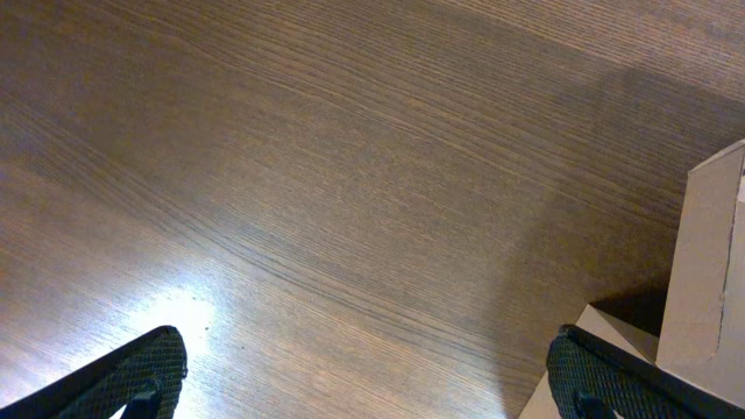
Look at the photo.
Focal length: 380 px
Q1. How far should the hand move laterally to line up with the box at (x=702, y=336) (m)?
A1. Best guess: 0.162 metres right.

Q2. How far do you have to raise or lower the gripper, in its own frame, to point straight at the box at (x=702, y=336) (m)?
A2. The gripper should go 0.064 metres down.

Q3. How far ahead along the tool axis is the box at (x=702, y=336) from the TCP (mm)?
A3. Something like 67 millimetres.

